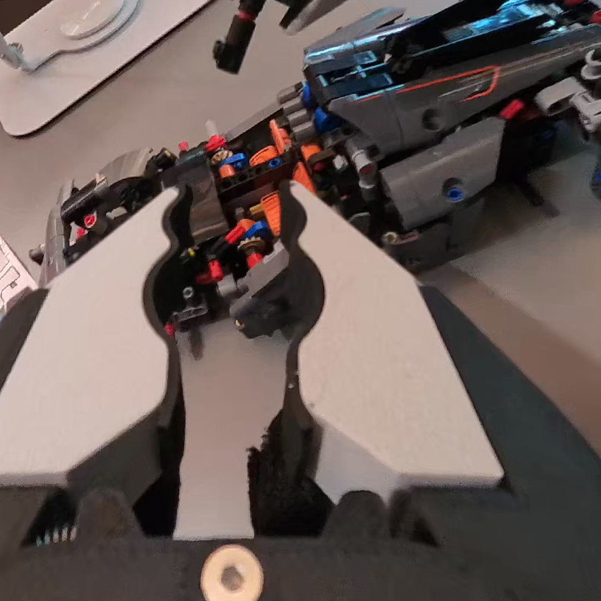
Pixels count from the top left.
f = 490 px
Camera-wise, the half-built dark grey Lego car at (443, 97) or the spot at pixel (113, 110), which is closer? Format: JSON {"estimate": "half-built dark grey Lego car at (443, 97)"}
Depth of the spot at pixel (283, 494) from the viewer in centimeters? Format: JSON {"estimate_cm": 19.4}
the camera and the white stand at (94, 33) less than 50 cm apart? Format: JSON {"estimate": true}
